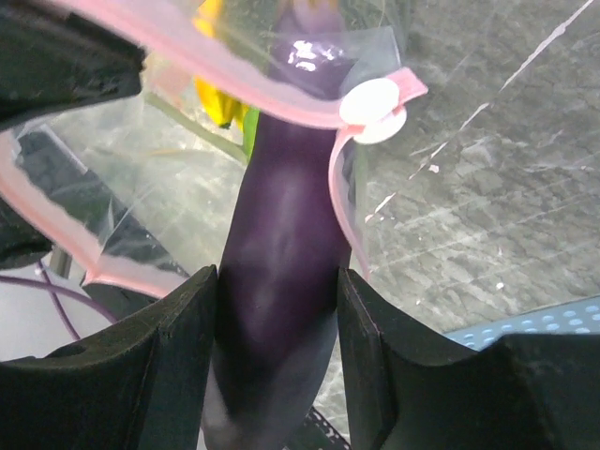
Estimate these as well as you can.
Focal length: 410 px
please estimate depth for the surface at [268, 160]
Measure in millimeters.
138 millimeters
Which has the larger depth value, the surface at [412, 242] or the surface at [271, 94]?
the surface at [412, 242]
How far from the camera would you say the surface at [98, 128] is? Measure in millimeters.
440 millimeters
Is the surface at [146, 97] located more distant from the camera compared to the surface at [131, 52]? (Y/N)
Y
